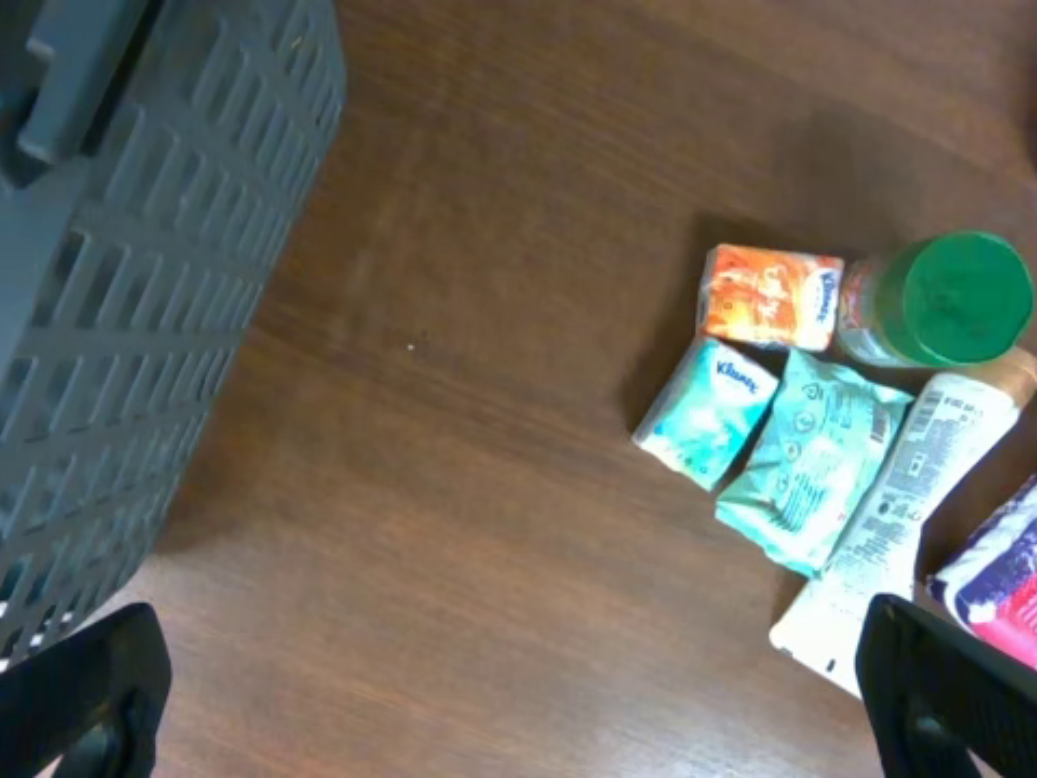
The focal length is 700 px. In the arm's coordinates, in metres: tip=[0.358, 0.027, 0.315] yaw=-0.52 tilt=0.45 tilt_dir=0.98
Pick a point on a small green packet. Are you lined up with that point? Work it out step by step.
Small green packet: at (791, 498)
Where the gripper would land: (501, 440)
Error right in the image ≈ 0.159 m
Error up in the image ≈ -0.028 m
Image right, in the arm's axes = (cos(yaw), sin(yaw)) = (cos(-0.52), sin(-0.52)) = (0.868, -0.497)
Image up, in the arm's axes = (-sin(yaw), cos(yaw)) = (0.497, 0.868)
Move = error right × image right + error up × image up = 0.159 × (0.868, -0.497) + (-0.028) × (0.497, 0.868) = (0.124, -0.103) m
Target = tip + move = (0.358, 0.027) + (0.124, -0.103) = (0.482, -0.076) m
Length of the move = √(0.124² + (-0.103)²) = 0.161 m
Lined up (within 0.02 m)? 0.161 ≥ 0.02, so no
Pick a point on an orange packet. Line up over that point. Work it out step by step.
Orange packet: at (768, 292)
Where the gripper would land: (501, 440)
Error right in the image ≈ 0.150 m
Error up in the image ≈ 0.087 m
Image right, in the arm's axes = (cos(yaw), sin(yaw)) = (cos(-0.52), sin(-0.52)) = (0.868, -0.497)
Image up, in the arm's axes = (-sin(yaw), cos(yaw)) = (0.497, 0.868)
Move = error right × image right + error up × image up = 0.150 × (0.868, -0.497) + 0.087 × (0.497, 0.868) = (0.173, 0.001) m
Target = tip + move = (0.358, 0.027) + (0.173, 0.001) = (0.531, 0.028) m
Length of the move = √(0.173² + 0.001²) = 0.173 m
Lined up before the move (within 0.02 m)? 0.173 ≥ 0.02, so no
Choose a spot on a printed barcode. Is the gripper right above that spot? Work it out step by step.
Printed barcode: at (927, 409)
Where the gripper would land: (501, 440)
Error right in the image ≈ 0.240 m
Error up in the image ≈ 0.021 m
Image right, in the arm's axes = (cos(yaw), sin(yaw)) = (cos(-0.52), sin(-0.52)) = (0.868, -0.497)
Image up, in the arm's axes = (-sin(yaw), cos(yaw)) = (0.497, 0.868)
Move = error right × image right + error up × image up = 0.240 × (0.868, -0.497) + 0.021 × (0.497, 0.868) = (0.219, -0.101) m
Target = tip + move = (0.358, 0.027) + (0.219, -0.101) = (0.577, -0.074) m
Length of the move = √(0.219² + (-0.101)²) = 0.241 m
Lined up (within 0.02 m)? 0.241 ≥ 0.02, so no
